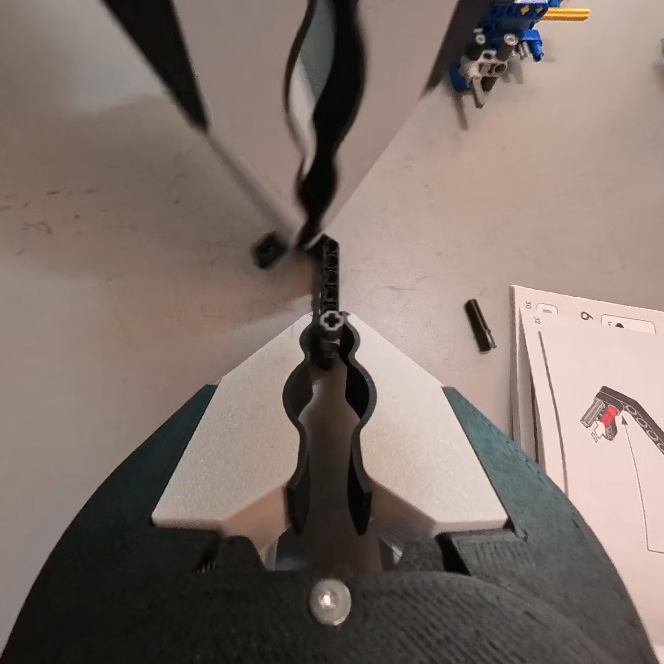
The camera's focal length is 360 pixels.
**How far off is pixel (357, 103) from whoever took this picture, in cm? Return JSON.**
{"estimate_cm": 9.6}

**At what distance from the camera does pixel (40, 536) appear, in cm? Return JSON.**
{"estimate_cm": 12.1}

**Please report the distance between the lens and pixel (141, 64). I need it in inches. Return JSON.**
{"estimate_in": 7.6}

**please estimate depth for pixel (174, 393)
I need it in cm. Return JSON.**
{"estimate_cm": 14.2}

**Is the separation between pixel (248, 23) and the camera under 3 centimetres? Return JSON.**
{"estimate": false}

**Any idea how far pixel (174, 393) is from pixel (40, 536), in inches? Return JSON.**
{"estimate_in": 2.5}

